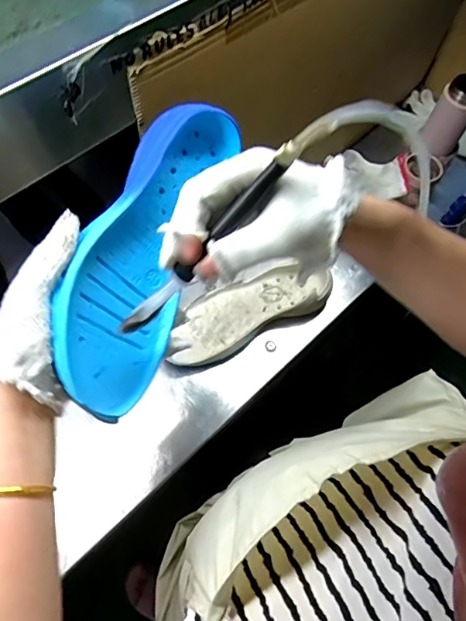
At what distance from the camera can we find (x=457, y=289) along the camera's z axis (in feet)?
1.104

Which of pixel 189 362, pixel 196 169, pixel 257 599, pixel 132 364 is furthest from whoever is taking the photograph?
pixel 189 362

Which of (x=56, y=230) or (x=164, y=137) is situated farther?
(x=164, y=137)

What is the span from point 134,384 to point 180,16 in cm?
32.3

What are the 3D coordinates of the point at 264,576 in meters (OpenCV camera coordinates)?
(0.017, 0.141, 0.255)

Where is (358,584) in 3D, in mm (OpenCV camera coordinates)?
(62, 135, 238)

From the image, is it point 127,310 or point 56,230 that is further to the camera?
point 127,310

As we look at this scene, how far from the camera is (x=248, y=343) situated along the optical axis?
729 mm

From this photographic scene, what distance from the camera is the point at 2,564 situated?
273 millimetres

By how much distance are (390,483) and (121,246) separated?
0.804 ft

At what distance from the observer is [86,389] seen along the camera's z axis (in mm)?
328

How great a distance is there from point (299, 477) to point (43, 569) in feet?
0.546

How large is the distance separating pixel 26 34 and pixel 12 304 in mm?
231

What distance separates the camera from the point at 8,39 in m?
0.383

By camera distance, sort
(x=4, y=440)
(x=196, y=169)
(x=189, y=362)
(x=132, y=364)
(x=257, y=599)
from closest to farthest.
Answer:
(x=257, y=599)
(x=4, y=440)
(x=132, y=364)
(x=196, y=169)
(x=189, y=362)

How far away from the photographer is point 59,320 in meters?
0.324

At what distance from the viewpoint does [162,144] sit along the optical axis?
37.3cm

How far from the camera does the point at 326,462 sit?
0.263m

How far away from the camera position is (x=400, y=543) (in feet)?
0.825

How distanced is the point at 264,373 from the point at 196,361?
115 millimetres

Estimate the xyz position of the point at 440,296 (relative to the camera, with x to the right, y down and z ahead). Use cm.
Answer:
(14.8, -1.0, 34.4)

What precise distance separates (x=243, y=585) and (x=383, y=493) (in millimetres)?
94

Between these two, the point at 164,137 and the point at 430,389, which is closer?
the point at 430,389
